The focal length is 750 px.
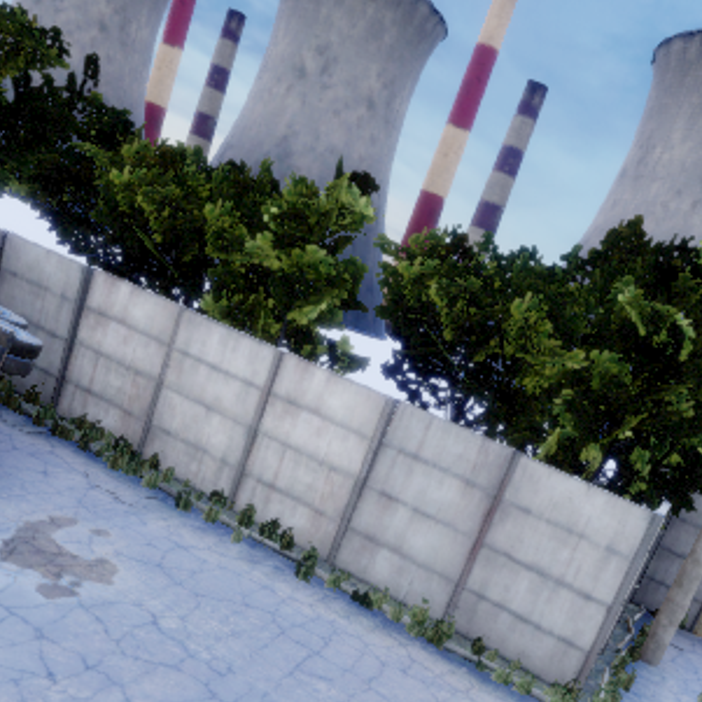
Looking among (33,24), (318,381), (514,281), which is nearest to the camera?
(318,381)

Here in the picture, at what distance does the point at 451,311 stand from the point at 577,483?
5966mm

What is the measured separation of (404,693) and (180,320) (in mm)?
9920

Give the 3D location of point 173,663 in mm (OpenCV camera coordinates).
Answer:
(-2383, 4226, 9633)

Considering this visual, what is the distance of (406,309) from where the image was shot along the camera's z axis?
1858 cm

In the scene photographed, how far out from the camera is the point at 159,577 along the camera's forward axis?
12.0m

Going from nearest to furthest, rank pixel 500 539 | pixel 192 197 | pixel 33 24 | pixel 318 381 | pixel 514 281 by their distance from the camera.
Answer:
pixel 500 539 → pixel 318 381 → pixel 514 281 → pixel 192 197 → pixel 33 24

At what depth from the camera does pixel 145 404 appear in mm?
17719

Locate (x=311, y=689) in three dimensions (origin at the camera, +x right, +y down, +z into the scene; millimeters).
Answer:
(-568, 4858, 10088)

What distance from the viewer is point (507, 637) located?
13.3 m

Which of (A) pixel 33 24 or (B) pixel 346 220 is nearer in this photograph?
(B) pixel 346 220

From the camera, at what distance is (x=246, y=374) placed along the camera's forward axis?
1646 centimetres

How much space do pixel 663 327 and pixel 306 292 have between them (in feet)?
25.9

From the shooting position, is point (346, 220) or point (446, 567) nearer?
point (446, 567)

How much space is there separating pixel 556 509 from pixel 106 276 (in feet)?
38.7

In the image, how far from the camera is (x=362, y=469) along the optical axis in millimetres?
14996

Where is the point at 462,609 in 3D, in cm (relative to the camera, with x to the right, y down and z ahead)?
(219, 505, 1378)

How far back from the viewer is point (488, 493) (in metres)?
14.0

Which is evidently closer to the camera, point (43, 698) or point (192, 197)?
point (43, 698)

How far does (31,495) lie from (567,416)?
10970mm

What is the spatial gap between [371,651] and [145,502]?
19.4ft

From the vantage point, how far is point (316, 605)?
42.6ft

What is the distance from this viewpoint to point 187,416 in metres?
17.1
